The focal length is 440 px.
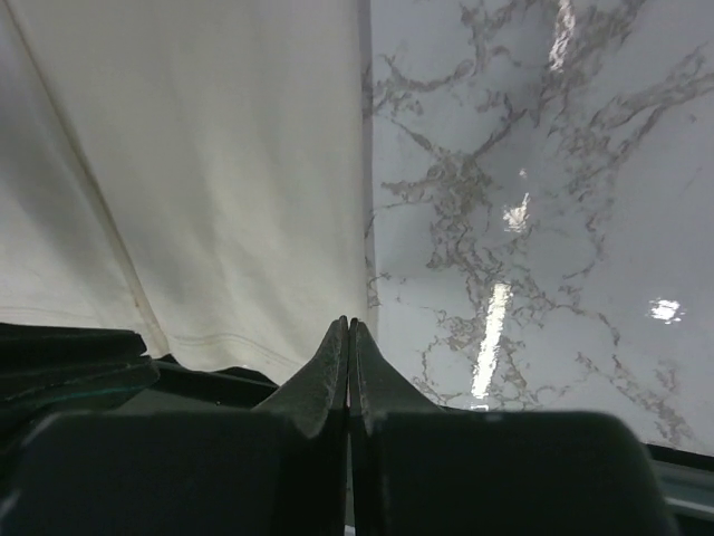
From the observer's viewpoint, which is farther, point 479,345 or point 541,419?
point 479,345

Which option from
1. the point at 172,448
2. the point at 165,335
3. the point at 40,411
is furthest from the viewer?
the point at 165,335

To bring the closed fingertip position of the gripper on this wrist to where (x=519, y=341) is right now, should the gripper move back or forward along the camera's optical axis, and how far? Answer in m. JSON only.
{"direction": "forward", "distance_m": 0.020}

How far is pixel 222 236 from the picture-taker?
170mm

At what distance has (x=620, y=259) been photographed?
13.8 centimetres

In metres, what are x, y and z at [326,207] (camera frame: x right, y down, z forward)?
(-0.010, -0.021, 0.151)

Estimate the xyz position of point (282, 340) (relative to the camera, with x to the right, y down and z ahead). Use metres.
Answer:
(-0.032, 0.031, 0.191)

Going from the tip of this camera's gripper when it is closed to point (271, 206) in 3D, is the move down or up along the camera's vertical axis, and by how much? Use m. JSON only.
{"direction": "up", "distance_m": 0.043}

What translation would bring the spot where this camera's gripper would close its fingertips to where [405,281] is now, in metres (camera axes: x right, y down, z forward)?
(0.021, -0.016, 0.017)

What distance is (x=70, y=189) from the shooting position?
175 millimetres

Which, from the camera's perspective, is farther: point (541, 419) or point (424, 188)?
point (424, 188)

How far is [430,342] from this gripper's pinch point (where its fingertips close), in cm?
4.8

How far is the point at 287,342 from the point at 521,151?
0.397 ft

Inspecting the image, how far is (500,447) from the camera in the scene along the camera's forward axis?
0.032 metres

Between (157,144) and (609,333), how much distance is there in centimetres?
17.5

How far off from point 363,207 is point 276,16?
6.2 centimetres

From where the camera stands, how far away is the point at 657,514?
2.9cm

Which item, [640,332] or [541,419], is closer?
[541,419]

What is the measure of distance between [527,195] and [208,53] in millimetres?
105

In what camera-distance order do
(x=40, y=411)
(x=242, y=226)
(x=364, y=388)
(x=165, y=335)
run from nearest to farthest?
(x=364, y=388) → (x=40, y=411) → (x=242, y=226) → (x=165, y=335)

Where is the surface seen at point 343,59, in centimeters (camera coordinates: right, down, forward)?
(-0.3, -5.9, 12.2)

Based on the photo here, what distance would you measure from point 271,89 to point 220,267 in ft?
0.257

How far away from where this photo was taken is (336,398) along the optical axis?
8.3 cm

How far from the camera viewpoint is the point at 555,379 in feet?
0.580

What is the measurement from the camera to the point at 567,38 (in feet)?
0.348

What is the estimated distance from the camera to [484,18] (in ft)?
0.353

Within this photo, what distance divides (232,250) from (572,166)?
0.404ft
